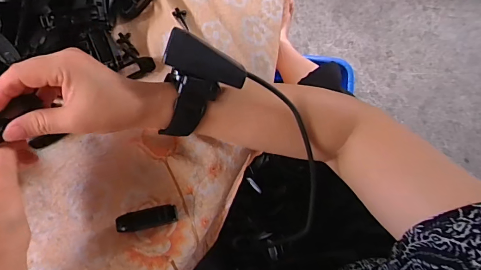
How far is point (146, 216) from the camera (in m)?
0.347
